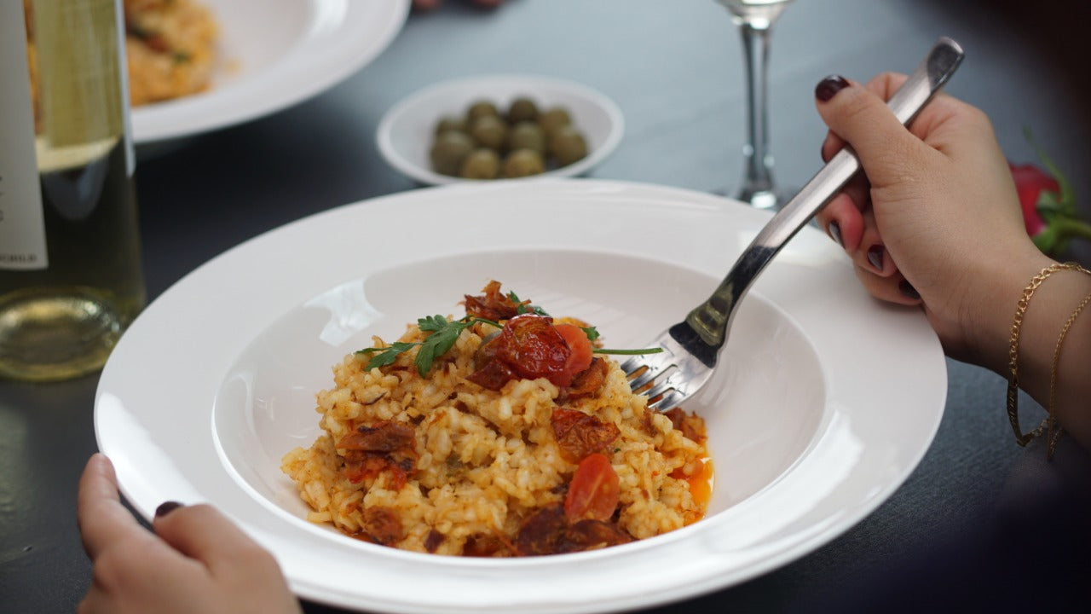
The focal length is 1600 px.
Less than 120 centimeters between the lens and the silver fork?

yep

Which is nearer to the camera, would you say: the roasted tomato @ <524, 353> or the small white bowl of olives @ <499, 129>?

The nearer one is the roasted tomato.

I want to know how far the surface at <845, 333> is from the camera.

53 centimeters from the camera.

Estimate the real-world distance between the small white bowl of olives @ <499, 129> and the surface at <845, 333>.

26 centimeters or so.

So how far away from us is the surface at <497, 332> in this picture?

Maybe 52 centimeters.

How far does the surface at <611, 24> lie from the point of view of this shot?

The depth is 92 centimeters.

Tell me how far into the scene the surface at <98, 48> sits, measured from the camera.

It's roughly 56 centimeters from the lens.

